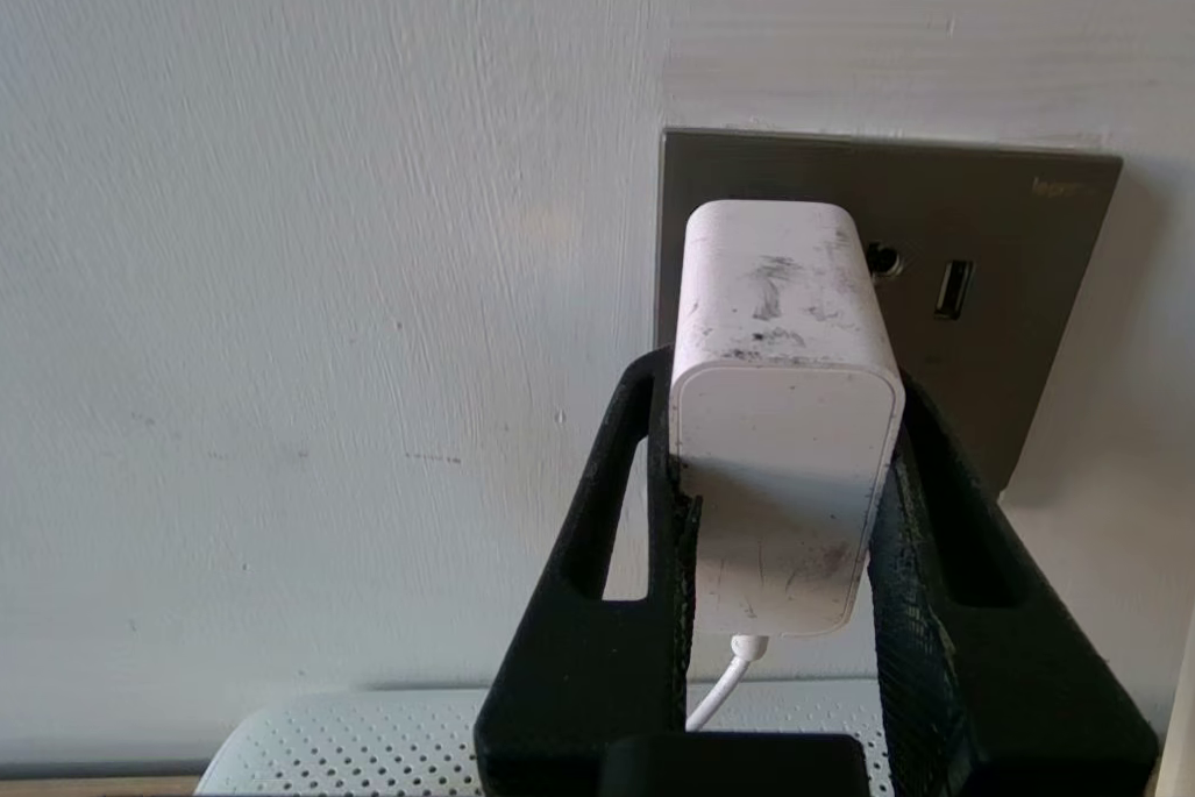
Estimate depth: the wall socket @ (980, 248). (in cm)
14.6
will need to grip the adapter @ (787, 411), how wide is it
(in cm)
3.0
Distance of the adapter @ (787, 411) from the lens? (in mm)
98
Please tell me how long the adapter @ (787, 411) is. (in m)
0.072
